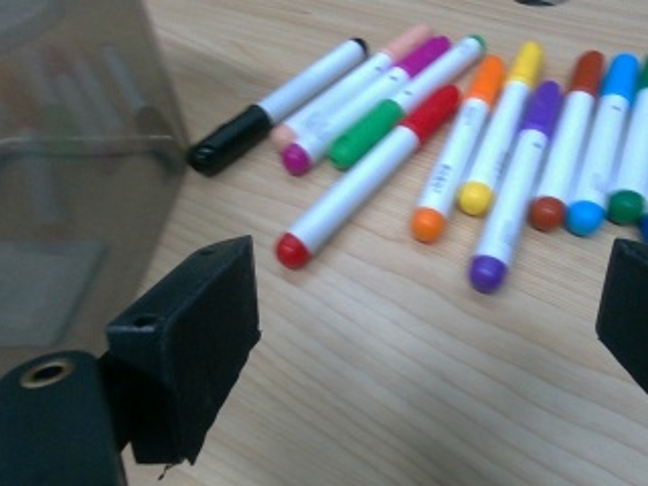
Input: If a cloth is pulled across the picture starting from the left edge, which gets covered first: the blue cap located at (622,75) or the black-capped marker located at (244,132)?
Output: the black-capped marker
Input: If you cut the picture in two and binned the half without the blue cap located at (622,75), which half, left or right, did you bin?
Output: left
Input: Sweeping the gripper from the image's left edge toward its right edge, which object does it meet first, the black-capped marker located at (244,132) or the red marker located at (359,185)?
Output: the black-capped marker
Input: Rotate this image 180 degrees: would the blue cap located at (622,75) then appear higher than the red marker located at (359,185)?
Output: no
